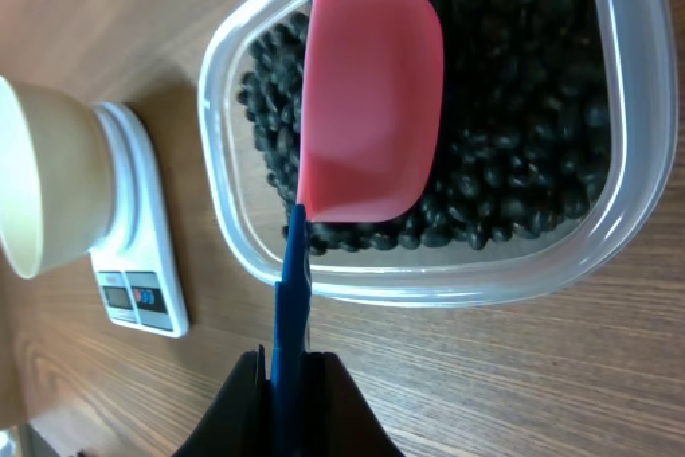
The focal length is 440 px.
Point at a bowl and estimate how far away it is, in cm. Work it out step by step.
Position in the image: (43, 143)
Edges: (29, 84), (66, 262)
Span in the image = √((66 − 29)² + (262 − 84)²) = 182 px
Actual span ≈ 13.9 cm
Distance = focal length × actual span / span in the image = 440 × 13.9 / 182 = 33.6 cm
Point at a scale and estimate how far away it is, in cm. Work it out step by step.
Position in the image: (132, 253)
Edges: (102, 104), (147, 331)
Span in the image = √((147 − 102)² + (331 − 104)²) = 231 px
Actual span ≈ 21.1 cm
Distance = focal length × actual span / span in the image = 440 × 21.1 / 231 = 40.2 cm
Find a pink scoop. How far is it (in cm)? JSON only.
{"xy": [374, 61], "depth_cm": 10.9}
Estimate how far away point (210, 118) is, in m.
0.196
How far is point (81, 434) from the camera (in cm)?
70.0
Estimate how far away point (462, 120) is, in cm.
14.8
